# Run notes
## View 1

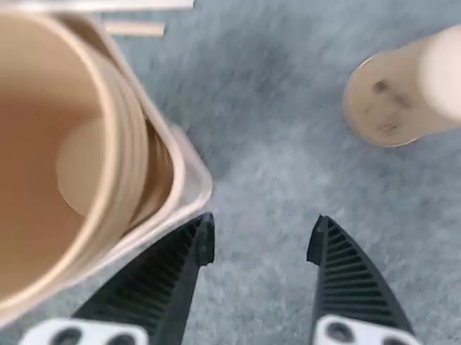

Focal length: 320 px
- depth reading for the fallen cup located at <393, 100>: 204mm
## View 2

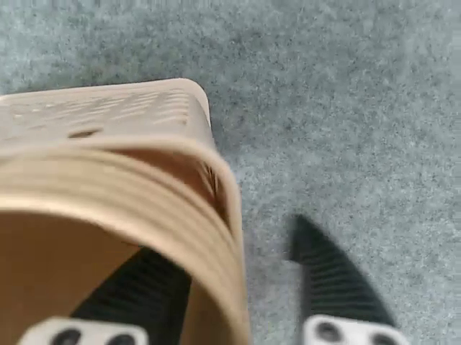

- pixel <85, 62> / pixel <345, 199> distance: 215mm
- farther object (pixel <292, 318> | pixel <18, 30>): Pixel <292, 318>
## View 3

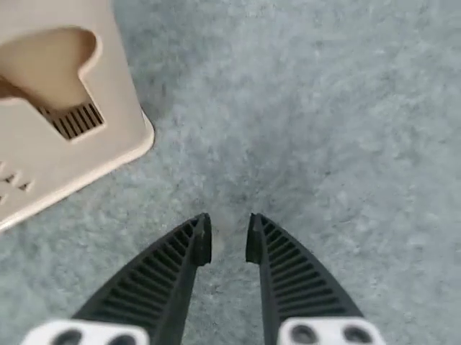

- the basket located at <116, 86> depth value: 162mm
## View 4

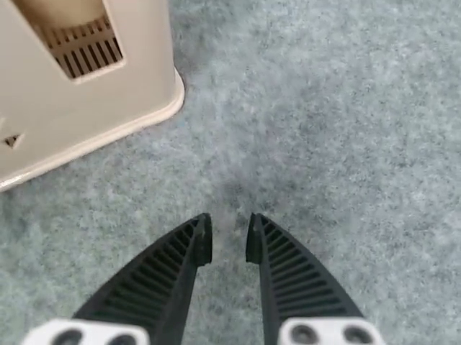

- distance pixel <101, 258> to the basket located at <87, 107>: 71mm
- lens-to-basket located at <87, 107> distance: 142mm
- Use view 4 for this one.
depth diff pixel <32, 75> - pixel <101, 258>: -48mm
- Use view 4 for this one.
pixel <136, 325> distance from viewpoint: 78mm
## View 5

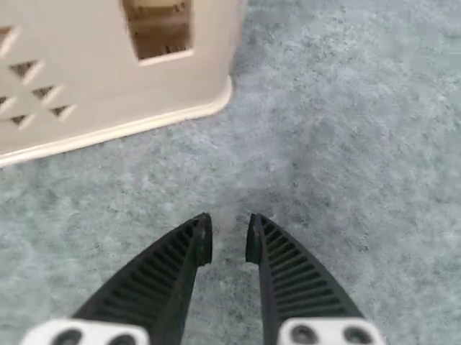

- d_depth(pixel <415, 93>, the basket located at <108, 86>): 74mm
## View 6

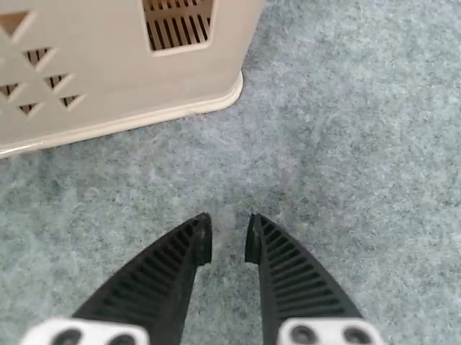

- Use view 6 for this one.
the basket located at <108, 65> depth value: 115mm
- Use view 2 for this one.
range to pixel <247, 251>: 257mm
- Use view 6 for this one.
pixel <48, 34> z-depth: 93mm
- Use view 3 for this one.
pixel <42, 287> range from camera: 201mm
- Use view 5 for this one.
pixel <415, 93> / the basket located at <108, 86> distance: 177mm
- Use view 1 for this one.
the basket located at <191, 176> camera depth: 255mm
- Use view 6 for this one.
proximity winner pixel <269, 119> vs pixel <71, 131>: Pixel <71, 131>
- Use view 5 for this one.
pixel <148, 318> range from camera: 78mm
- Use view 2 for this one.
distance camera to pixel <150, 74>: 228mm
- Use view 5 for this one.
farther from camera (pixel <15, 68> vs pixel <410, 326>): Pixel <410, 326>
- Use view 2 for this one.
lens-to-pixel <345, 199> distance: 255mm
